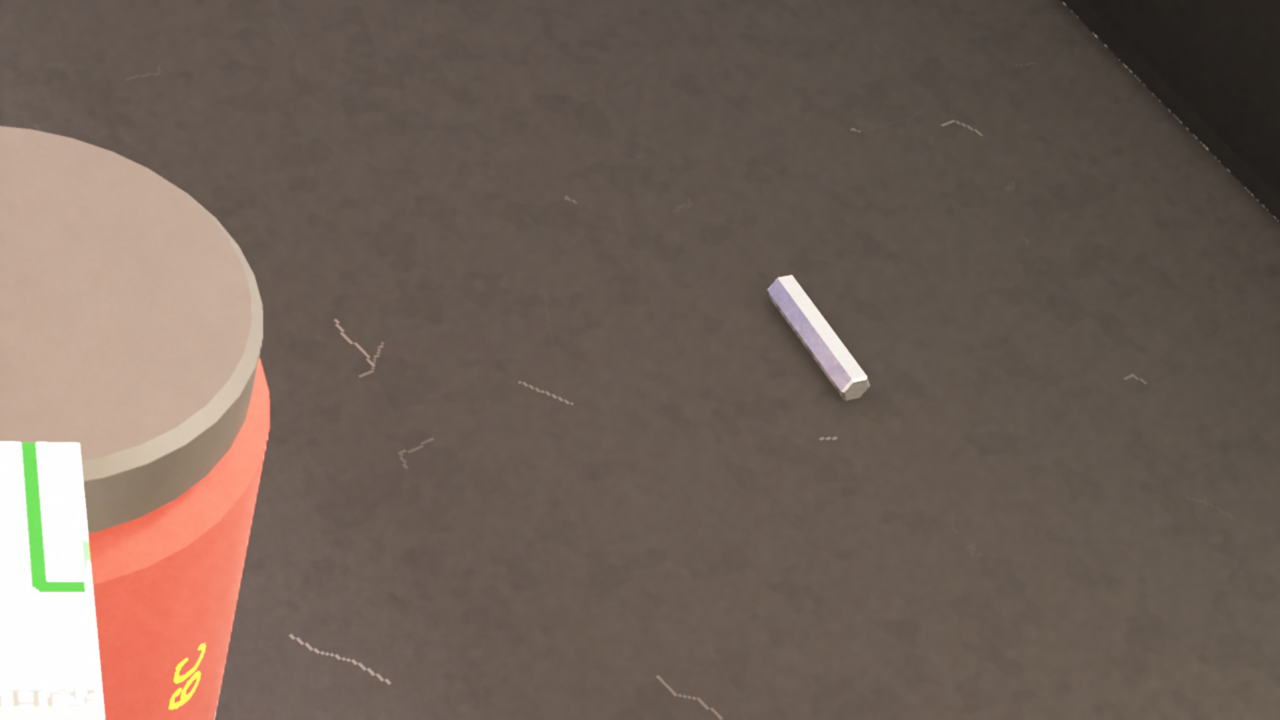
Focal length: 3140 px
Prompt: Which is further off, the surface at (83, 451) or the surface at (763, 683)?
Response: the surface at (763, 683)

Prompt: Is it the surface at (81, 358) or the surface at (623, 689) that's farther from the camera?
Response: the surface at (623, 689)

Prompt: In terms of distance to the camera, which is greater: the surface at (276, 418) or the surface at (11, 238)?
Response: the surface at (276, 418)

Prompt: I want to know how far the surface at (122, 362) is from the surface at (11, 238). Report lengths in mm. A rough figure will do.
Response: 30mm

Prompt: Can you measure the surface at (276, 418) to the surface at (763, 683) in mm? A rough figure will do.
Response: 107mm

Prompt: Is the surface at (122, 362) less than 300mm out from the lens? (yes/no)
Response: no

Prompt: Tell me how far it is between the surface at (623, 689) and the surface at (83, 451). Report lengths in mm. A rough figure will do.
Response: 160mm

